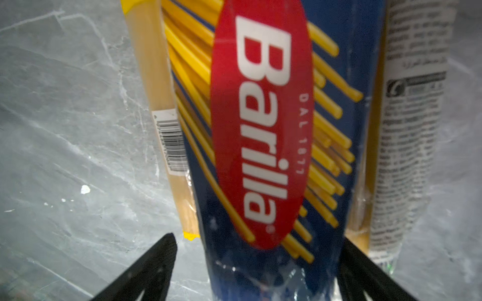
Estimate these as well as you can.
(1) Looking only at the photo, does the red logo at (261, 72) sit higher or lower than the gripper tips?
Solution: The red logo at (261, 72) is higher in the photo.
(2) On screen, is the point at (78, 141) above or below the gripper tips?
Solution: The point at (78, 141) appears above the gripper tips in the image.
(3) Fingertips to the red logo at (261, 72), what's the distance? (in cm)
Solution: 8.4 cm in a straight line.
